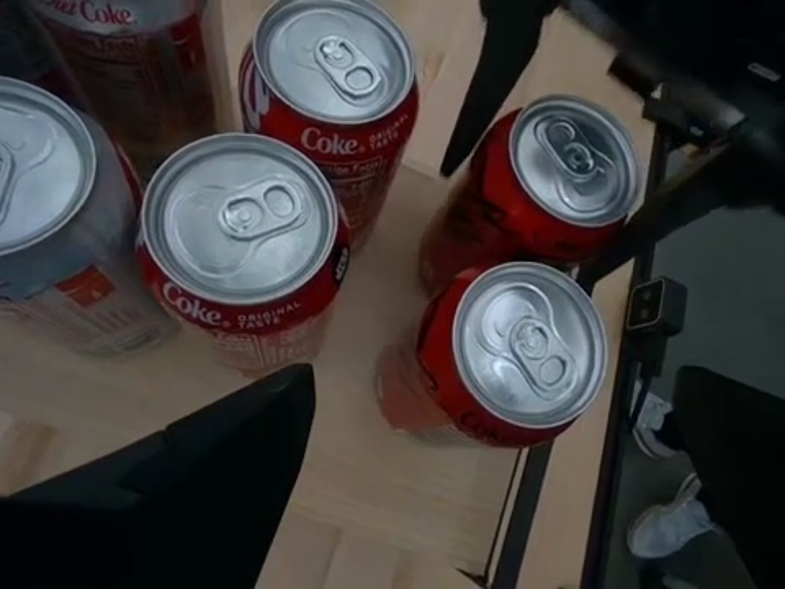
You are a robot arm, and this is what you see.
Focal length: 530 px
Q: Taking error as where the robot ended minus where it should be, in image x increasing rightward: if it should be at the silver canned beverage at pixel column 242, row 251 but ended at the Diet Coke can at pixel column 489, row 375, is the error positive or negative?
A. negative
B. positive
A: B
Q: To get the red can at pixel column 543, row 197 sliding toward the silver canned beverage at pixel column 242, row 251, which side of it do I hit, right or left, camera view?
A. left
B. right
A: B
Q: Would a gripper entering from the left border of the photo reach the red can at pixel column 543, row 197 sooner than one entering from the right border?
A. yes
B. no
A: B
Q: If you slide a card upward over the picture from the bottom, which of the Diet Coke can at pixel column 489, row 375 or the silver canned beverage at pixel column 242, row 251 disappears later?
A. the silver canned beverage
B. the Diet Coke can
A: A
